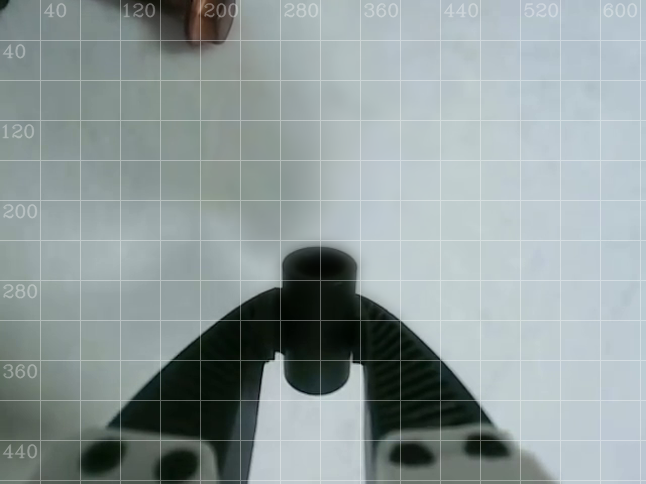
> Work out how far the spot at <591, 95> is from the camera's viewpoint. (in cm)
That's 16.3cm.
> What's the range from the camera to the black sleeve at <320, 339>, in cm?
It's roughly 11.9cm from the lens.
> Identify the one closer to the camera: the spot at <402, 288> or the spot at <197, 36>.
The spot at <197, 36>.
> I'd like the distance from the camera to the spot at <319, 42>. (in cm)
Roughly 14.6cm.
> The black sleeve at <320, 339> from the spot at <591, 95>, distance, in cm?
13.1cm or so.
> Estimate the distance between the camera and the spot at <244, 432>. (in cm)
The spot at <244, 432> sits about 8.9cm away.
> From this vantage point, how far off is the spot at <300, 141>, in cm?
The spot at <300, 141> sits about 15.1cm away.
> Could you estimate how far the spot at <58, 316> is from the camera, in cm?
The spot at <58, 316> sits about 15.0cm away.
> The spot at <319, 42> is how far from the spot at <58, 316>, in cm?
My estimate is 12.3cm.
